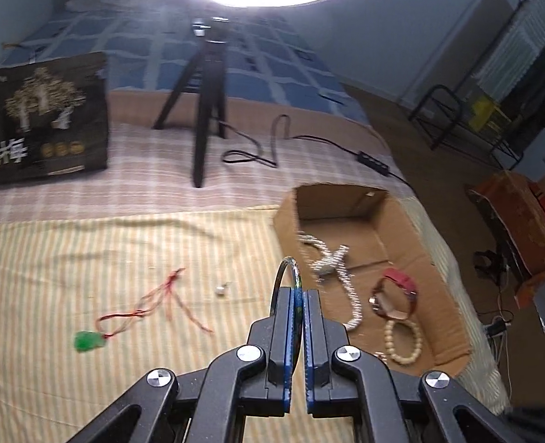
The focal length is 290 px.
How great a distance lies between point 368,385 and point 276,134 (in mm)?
463

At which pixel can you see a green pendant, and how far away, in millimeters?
[88,340], 204 millimeters

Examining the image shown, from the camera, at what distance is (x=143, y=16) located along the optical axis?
0.700m

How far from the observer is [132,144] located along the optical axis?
14.08 inches

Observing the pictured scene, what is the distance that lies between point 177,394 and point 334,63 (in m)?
1.959

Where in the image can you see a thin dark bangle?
[283,267]

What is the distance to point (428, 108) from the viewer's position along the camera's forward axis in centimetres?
203.3

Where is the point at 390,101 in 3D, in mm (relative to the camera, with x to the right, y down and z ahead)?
(890, -931, 1945)

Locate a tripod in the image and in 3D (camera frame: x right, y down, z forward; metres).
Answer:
[204, 115], at (-0.083, -0.125, 0.320)

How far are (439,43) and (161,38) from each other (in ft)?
6.326

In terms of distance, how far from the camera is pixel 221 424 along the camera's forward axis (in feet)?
0.166

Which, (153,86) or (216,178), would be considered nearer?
(216,178)

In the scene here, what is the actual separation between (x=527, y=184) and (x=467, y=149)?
0.851 meters

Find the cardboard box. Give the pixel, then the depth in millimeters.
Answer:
[344, 197], 368 millimeters

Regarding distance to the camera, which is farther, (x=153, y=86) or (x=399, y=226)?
(x=153, y=86)

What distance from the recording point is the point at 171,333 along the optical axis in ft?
0.783

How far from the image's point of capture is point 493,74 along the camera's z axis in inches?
51.77

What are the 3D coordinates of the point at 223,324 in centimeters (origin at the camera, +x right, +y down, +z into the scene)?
(-4.9, 9.9, 26.3)

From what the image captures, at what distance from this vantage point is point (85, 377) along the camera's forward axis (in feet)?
0.601

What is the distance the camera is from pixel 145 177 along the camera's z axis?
33.4cm

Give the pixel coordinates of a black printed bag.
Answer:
[24,115]

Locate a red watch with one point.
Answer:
[396,297]

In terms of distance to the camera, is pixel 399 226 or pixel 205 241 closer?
pixel 205 241
